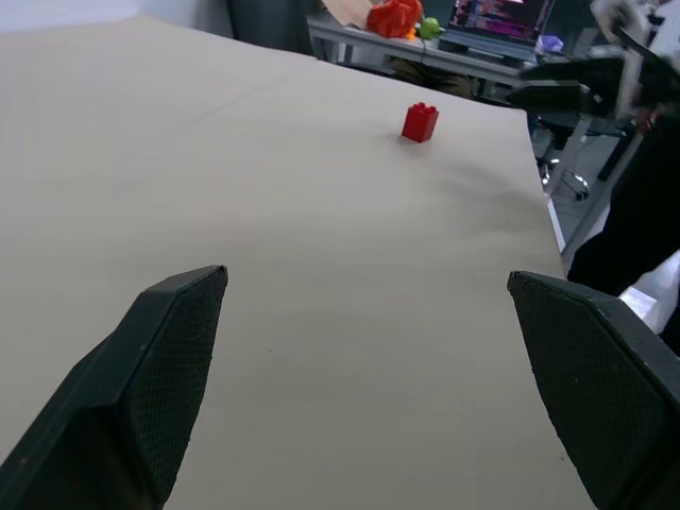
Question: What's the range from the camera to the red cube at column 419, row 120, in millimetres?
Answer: I'd say 533 millimetres.

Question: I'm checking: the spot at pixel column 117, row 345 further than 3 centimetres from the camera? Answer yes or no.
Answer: yes

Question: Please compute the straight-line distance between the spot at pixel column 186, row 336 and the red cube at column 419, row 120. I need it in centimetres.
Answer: Roughly 51.1 centimetres.

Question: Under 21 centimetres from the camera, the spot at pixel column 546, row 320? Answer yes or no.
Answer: yes

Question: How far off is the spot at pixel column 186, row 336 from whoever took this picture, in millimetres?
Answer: Depth: 75 millimetres.

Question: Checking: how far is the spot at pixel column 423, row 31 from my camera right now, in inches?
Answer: Approximately 54.4 inches.

